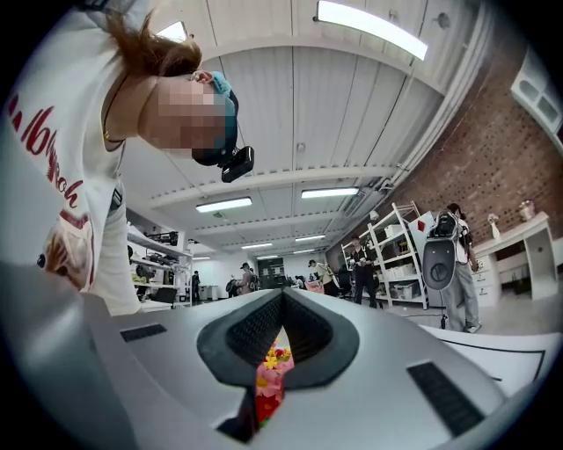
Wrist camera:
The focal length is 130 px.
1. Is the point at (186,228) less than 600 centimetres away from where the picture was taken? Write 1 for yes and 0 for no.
1
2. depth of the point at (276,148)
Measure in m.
about 1.963 metres
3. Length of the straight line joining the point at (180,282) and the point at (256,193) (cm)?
about 325.9 centimetres
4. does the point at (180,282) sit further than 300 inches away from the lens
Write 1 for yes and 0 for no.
0
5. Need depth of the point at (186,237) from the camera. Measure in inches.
about 152.0 inches
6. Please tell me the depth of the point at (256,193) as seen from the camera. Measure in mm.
about 3004 millimetres
